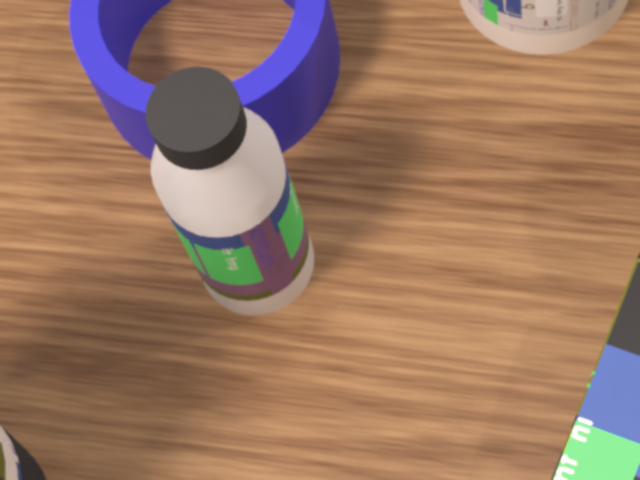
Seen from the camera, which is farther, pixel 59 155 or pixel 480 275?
pixel 59 155

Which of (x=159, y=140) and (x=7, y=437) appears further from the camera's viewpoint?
(x=7, y=437)

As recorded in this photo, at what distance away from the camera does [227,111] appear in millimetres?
504

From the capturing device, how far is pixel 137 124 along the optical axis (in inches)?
24.06

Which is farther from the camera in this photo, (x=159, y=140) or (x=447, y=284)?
(x=447, y=284)

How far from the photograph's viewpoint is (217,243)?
0.55 metres

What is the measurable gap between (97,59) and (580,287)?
198 millimetres

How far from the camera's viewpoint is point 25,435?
0.60 metres

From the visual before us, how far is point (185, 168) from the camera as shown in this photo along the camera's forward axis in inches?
20.17

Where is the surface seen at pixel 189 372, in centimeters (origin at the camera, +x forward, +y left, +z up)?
(60.5, 4.9, -4.9)

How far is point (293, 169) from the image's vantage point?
2.076 feet

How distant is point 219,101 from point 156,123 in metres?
0.02

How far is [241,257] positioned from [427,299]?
82mm

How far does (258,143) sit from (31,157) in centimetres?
15.7

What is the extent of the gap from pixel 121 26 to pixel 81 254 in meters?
0.09

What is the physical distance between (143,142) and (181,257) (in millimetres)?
47

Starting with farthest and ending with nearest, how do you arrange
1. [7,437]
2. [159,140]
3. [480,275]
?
[480,275], [7,437], [159,140]

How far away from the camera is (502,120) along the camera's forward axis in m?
0.63

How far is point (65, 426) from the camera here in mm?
603

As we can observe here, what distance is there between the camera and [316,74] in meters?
0.62

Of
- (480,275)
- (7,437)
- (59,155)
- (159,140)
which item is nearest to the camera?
(159,140)

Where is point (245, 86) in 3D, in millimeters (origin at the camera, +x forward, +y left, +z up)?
(595, 27, 56)

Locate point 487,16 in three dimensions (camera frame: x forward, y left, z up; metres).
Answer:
(0.629, -0.065, 0.086)
